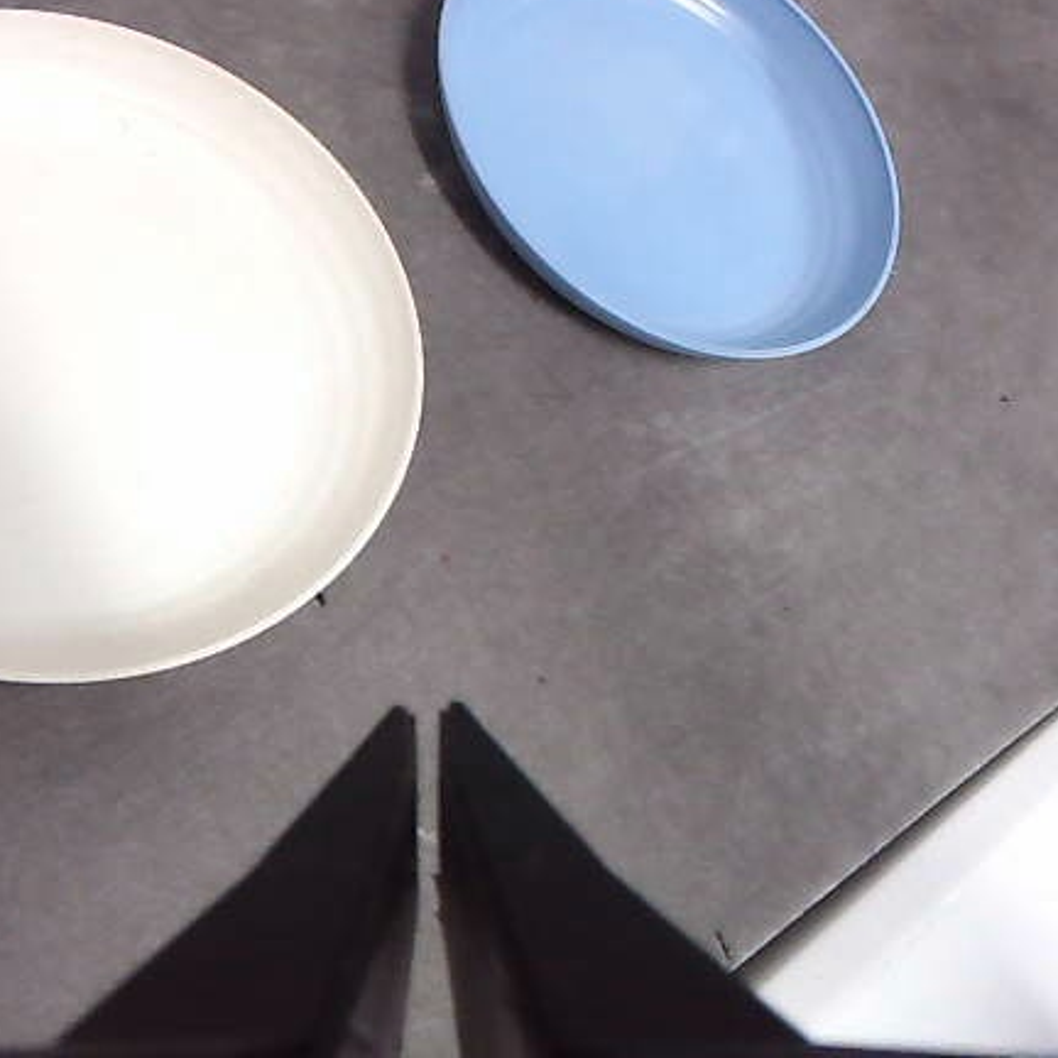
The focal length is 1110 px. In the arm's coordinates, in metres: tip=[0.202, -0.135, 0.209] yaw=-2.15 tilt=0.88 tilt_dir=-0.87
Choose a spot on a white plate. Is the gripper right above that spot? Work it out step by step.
White plate: pixel (28, 344)
Going straight down, the gripper lands at: (194, 911)
Offset right in the picture ~ -0.064 m
Offset up in the picture ~ 0.148 m
Picture right, in the arm's axes = (cos(yaw), sin(yaw)) = (cos(-2.15), sin(-2.15)) = (-0.547, -0.837)
Picture up, in the arm's axes = (-sin(yaw), cos(yaw)) = (0.837, -0.547)
Move = offset right * picture right + offset up * picture up = -0.064 * (-0.547, -0.837) + 0.148 * (0.837, -0.547) = (0.159, -0.027) m
New position = tip + move = (0.202, -0.135) + (0.159, -0.027) = (0.361, -0.162) m
Length of the move = sqrt(0.159**2 + (-0.027)**2) = 0.161 m
Lined up (within 0.02 m)? 0.161 >= 0.02, so no
